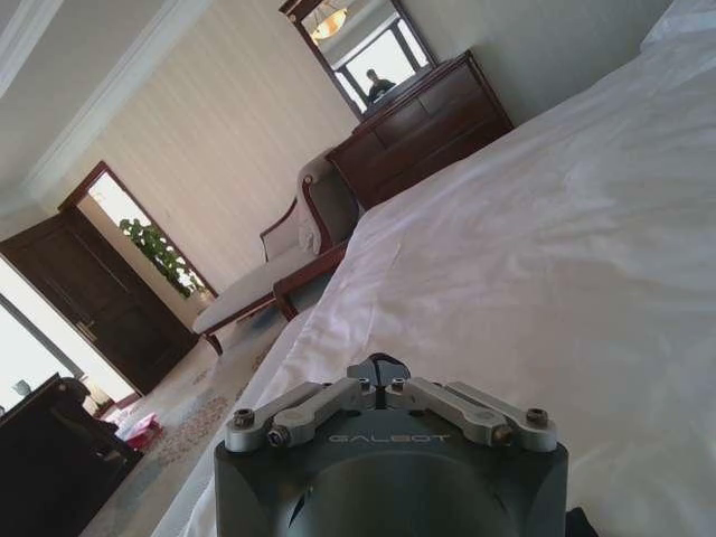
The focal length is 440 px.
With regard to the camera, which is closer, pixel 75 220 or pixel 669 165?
pixel 669 165

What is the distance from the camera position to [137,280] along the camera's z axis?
189.81 inches

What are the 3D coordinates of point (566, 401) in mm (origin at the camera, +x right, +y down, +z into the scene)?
(199, 121, 404)

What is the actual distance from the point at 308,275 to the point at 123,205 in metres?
3.582

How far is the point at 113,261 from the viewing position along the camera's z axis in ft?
15.436

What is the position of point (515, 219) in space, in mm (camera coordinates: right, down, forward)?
(288, -91, 777)

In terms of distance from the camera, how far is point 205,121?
3.705 meters

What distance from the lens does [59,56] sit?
2.965 metres

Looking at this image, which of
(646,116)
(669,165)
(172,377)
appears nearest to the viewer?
(669,165)

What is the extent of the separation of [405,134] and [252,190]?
1.618m

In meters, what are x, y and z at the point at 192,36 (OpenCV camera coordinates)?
(-1.247, -1.835, 3.392)

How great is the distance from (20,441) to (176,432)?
862 millimetres

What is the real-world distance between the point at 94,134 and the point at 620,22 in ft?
14.022

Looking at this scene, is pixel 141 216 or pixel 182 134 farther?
pixel 141 216

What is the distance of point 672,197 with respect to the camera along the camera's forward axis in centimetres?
53.7

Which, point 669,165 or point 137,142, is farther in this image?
point 137,142

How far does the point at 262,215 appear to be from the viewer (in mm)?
3999

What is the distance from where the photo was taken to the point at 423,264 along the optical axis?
2.870 feet

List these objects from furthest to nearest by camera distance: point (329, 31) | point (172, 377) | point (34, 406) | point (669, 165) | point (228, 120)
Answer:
point (172, 377)
point (228, 120)
point (329, 31)
point (34, 406)
point (669, 165)

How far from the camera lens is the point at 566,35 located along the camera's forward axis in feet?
9.169

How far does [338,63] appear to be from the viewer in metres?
3.189

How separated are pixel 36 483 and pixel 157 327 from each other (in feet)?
7.756

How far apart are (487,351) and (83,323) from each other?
4682 millimetres
